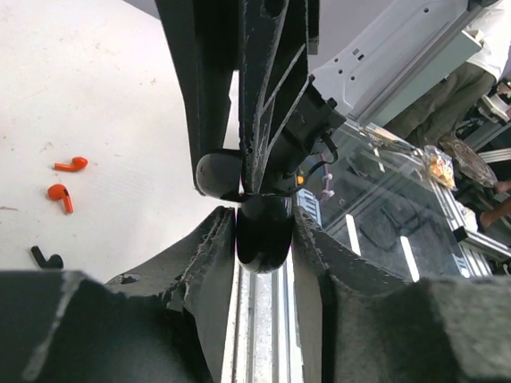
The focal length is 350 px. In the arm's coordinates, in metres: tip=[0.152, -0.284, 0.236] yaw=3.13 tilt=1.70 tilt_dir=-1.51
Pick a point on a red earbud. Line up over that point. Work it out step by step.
Red earbud: at (57, 191)
Going straight down, the gripper lands at: (130, 373)
Error right in the picture ≈ -0.116 m
Error up in the picture ≈ 0.135 m
Picture right, in the arm's axes = (cos(yaw), sin(yaw)) = (cos(3.13), sin(3.13)) = (-1.000, 0.012)
Picture up, in the arm's axes = (-sin(yaw), cos(yaw)) = (-0.012, -1.000)
Move = error right × picture right + error up × picture up = -0.116 × (-1.000, 0.012) + 0.135 × (-0.012, -1.000) = (0.114, -0.136) m
Goal = tip + move = (0.152, -0.284) + (0.114, -0.136) = (0.266, -0.420) m
Length of the move = √(0.114² + (-0.136)²) = 0.177 m
Lined up already (within 0.02 m)? 0.177 ≥ 0.02, so no
